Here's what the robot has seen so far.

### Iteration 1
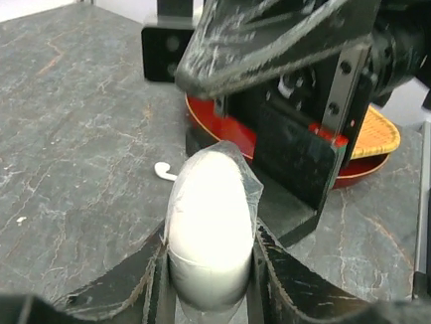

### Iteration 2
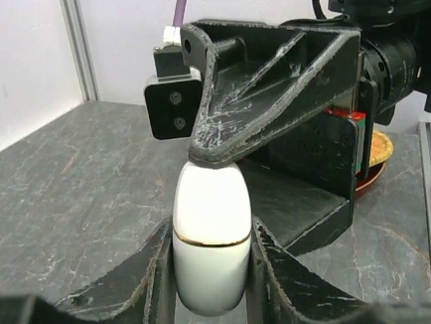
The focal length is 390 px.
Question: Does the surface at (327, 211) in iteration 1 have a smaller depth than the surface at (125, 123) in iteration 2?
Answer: yes

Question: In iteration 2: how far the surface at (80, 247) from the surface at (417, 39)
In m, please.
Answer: 0.413 m

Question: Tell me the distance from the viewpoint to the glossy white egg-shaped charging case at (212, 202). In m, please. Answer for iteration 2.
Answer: 0.110 m

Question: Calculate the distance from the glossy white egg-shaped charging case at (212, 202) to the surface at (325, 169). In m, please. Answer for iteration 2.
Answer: 0.094 m

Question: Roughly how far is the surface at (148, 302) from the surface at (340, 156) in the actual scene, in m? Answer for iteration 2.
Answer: 0.129 m

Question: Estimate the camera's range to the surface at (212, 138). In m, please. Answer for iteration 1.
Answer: 0.469 m

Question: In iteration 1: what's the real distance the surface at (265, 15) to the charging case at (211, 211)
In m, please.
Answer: 0.074 m

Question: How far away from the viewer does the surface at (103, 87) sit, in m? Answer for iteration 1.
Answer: 0.560 m

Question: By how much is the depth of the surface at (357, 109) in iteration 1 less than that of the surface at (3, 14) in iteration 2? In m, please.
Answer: 0.545 m

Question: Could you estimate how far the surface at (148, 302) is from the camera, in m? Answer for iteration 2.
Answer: 0.076 m

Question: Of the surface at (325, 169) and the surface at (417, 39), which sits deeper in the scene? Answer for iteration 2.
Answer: the surface at (417, 39)

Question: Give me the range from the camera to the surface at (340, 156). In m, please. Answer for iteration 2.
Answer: 0.179 m

